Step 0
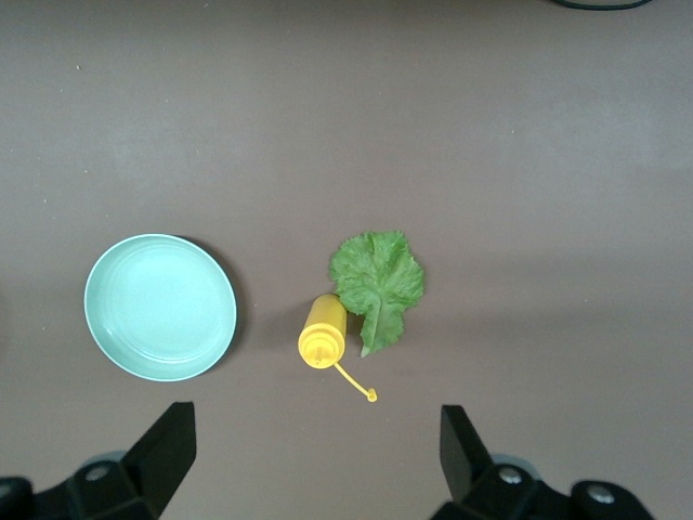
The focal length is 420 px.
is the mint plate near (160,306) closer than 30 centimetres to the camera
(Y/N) N
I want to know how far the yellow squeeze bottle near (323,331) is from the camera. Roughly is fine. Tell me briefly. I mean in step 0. 42 centimetres or so.
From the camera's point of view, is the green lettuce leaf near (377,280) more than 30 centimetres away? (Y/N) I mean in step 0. Y
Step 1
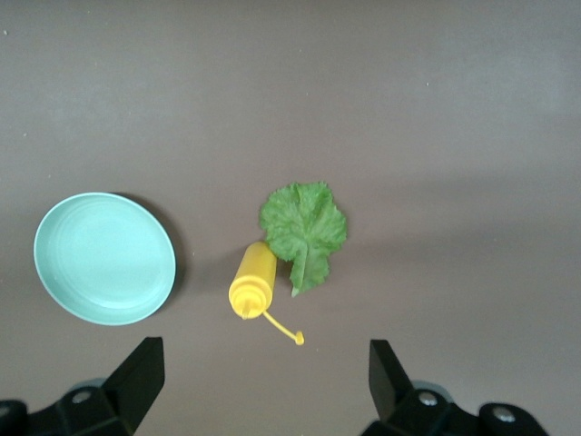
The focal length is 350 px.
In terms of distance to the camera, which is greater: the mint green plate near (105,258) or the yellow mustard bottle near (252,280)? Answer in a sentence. The mint green plate lies farther out.
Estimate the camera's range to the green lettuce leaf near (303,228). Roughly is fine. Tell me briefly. Approximately 49 centimetres.
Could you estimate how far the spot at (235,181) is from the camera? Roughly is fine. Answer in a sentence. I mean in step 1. The depth is 49 centimetres.
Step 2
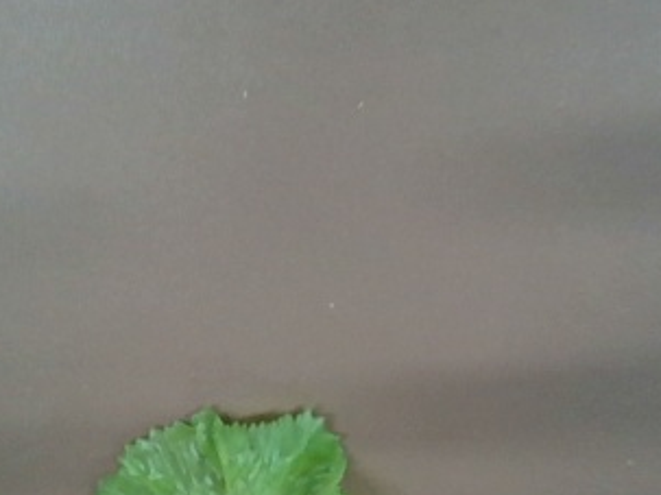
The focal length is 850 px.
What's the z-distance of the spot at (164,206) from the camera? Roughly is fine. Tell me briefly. Approximately 31 centimetres.
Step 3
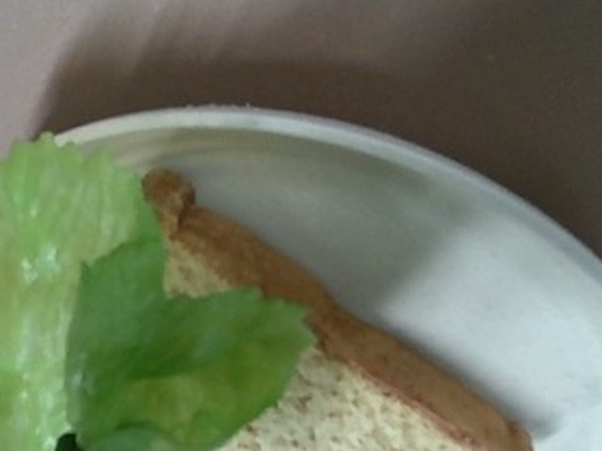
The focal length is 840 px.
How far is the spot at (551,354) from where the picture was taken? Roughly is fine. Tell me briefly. About 20 centimetres.
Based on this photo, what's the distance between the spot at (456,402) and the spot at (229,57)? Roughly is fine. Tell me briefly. Best guess: 10 centimetres.
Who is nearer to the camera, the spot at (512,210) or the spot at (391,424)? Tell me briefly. Looks like the spot at (512,210).
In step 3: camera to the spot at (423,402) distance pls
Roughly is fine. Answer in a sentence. It's roughly 20 centimetres from the lens.
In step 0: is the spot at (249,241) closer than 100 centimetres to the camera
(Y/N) Y
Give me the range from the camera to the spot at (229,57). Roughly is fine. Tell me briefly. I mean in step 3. 18 centimetres from the camera.
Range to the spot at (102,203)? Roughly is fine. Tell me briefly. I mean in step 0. 54 centimetres.
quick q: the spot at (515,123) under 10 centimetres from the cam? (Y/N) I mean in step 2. N
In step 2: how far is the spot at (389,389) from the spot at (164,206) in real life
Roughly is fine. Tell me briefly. Roughly 11 centimetres.
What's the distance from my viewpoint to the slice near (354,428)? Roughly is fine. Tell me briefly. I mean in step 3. About 20 centimetres.
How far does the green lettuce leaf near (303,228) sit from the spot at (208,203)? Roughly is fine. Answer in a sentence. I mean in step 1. They're about 14 centimetres apart.
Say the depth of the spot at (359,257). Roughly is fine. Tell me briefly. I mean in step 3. 19 centimetres from the camera.
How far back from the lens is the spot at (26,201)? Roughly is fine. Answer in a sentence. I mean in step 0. The depth is 54 centimetres.
